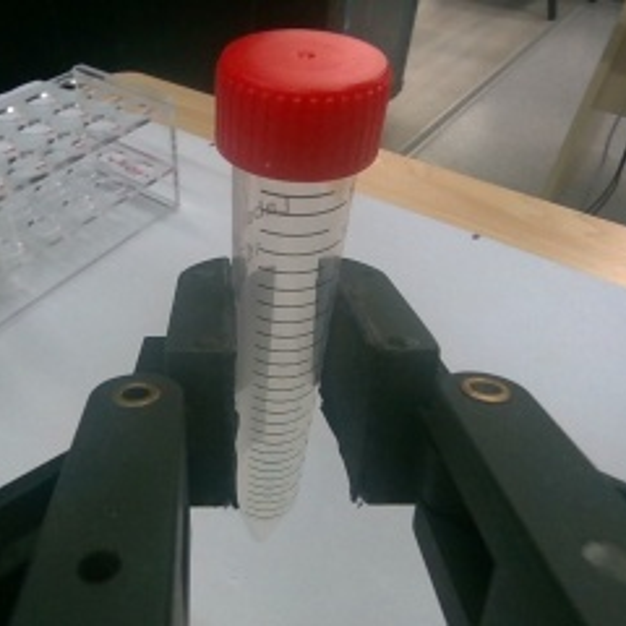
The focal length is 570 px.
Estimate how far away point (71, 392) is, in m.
0.258
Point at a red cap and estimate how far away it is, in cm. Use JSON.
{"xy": [298, 108], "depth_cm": 5.4}
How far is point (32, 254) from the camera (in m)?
0.285
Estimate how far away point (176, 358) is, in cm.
7.5
